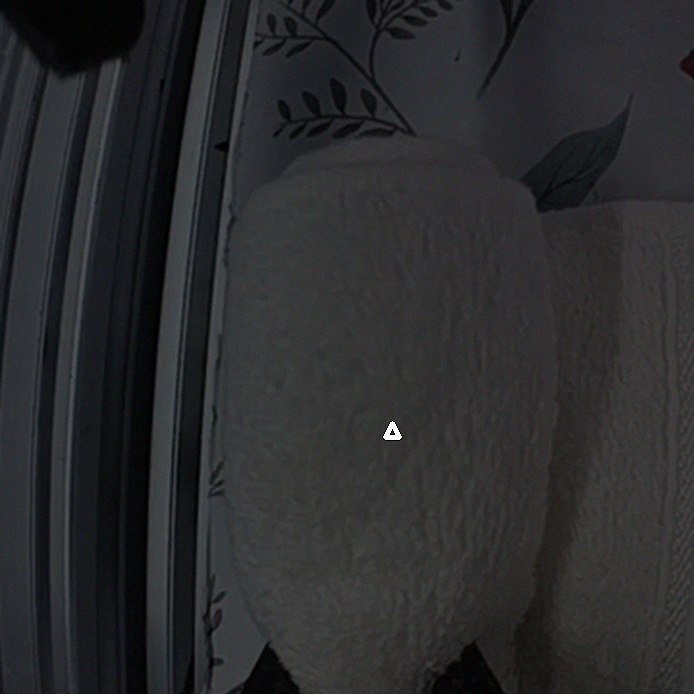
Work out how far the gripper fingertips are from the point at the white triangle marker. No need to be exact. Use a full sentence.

From the end effector fingertips to the point at the white triangle marker it is 46 mm.

